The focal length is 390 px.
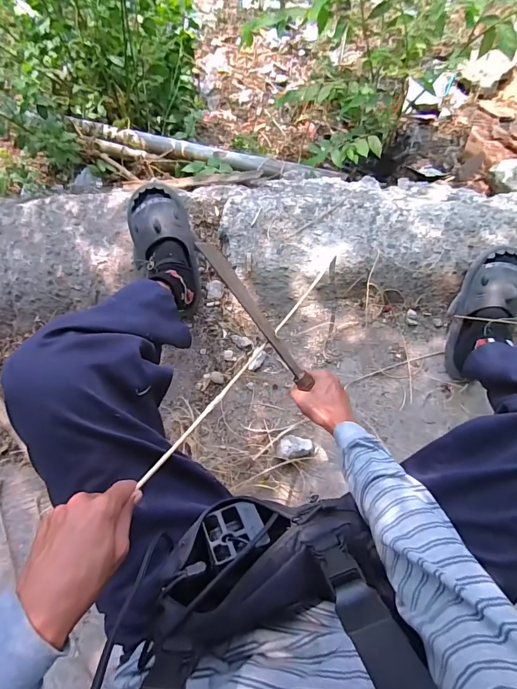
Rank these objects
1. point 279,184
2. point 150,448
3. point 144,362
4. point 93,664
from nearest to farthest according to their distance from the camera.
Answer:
point 150,448
point 144,362
point 93,664
point 279,184

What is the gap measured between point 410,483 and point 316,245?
23.07 inches

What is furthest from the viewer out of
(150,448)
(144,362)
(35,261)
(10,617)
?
(35,261)

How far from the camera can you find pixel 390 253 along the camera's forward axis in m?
0.892

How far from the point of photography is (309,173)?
1.109 meters

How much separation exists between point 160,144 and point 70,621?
1340 millimetres

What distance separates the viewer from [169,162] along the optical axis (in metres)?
1.301

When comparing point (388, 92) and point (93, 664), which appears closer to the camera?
point (93, 664)

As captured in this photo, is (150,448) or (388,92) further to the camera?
(388,92)

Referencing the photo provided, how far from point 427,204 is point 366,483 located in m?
0.715

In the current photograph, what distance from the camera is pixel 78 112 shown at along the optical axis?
1.277 metres

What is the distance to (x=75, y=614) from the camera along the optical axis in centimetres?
32.2

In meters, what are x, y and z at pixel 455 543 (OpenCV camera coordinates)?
(0.202, 0.204, 0.403)

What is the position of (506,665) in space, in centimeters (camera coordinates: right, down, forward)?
(17.8, 23.1, 28.2)

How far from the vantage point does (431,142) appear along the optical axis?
4.853ft

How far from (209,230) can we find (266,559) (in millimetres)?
832

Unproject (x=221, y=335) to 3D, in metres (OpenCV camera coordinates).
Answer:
(-0.090, -0.021, 0.961)

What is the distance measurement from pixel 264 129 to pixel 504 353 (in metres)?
1.368

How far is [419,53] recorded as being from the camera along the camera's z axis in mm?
1041

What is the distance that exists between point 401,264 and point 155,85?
3.553ft

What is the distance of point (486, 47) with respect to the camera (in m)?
0.968

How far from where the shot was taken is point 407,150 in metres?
1.437

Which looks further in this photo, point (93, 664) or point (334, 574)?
point (93, 664)
